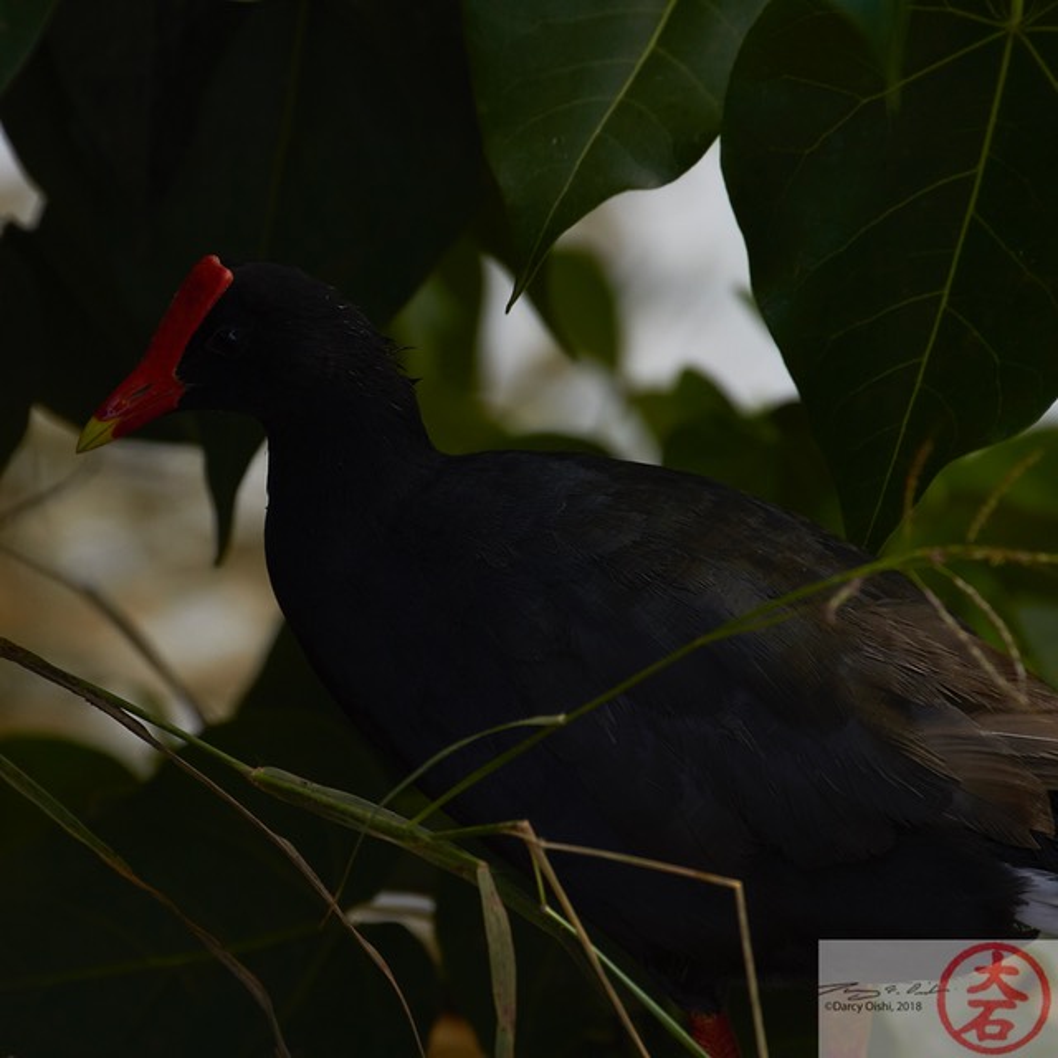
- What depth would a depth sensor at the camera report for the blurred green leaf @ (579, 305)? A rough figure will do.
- ~83 cm
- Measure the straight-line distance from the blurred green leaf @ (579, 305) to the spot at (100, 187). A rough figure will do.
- ~24 cm
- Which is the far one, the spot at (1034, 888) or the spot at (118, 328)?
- The spot at (118, 328)
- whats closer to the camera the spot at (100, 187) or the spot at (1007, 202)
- The spot at (1007, 202)
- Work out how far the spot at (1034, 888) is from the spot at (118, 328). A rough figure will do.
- ~25 cm
